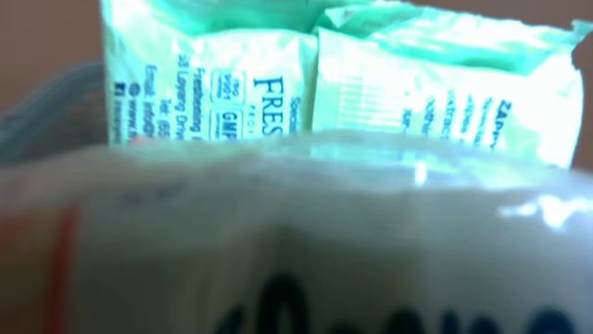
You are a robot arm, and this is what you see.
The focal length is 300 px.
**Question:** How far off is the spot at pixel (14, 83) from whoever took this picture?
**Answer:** 38.8 centimeters

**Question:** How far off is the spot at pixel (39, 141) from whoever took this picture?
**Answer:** 37.2 centimeters

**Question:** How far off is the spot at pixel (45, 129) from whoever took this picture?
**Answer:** 37.8 centimeters

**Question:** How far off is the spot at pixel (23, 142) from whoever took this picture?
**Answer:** 35.6 centimeters

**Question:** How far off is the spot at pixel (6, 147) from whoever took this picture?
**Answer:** 34.0 centimeters

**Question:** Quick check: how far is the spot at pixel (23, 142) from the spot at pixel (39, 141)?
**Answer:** 1.7 centimeters

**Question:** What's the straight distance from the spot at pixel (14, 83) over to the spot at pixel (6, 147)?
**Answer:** 10.5 centimeters

